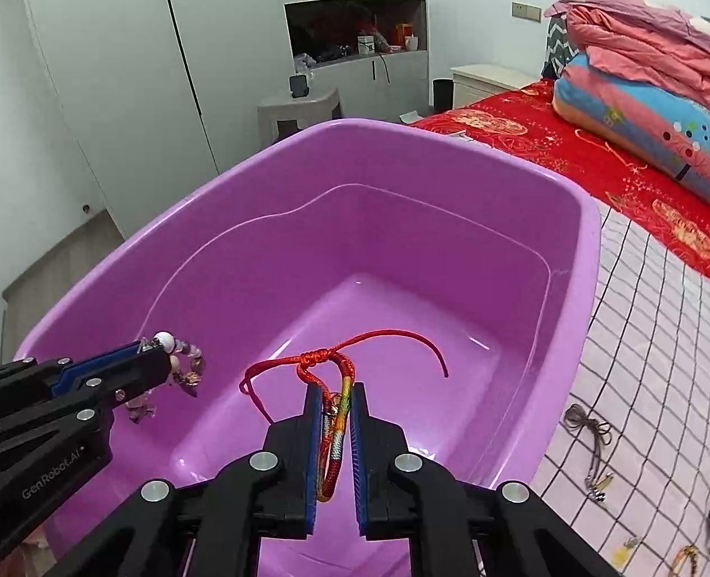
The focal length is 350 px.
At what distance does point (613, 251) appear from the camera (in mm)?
431

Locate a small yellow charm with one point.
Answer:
[624, 550]

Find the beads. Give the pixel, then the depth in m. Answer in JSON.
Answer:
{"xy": [187, 366], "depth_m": 0.172}

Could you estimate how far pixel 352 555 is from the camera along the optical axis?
8.22 inches

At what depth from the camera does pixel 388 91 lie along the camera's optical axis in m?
1.853

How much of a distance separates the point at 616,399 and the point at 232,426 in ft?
1.314

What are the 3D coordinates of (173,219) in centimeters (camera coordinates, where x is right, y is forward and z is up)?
(-12.5, 21.3, 5.1)

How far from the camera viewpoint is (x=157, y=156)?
1191mm

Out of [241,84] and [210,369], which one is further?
[241,84]

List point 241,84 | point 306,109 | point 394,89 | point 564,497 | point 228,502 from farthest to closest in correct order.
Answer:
point 394,89, point 241,84, point 306,109, point 564,497, point 228,502

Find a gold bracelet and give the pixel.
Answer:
[682,570]

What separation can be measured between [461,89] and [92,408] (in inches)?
74.14

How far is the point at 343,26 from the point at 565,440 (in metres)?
2.211

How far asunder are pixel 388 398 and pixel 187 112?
141.0 cm

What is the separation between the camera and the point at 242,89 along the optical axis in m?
1.274

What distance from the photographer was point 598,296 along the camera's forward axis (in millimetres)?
373

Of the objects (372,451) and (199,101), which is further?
(199,101)

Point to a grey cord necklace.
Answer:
[593,424]

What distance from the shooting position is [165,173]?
4.127ft

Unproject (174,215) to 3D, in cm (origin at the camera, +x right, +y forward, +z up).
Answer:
(-12.4, 21.3, 5.3)

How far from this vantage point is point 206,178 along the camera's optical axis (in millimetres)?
1407
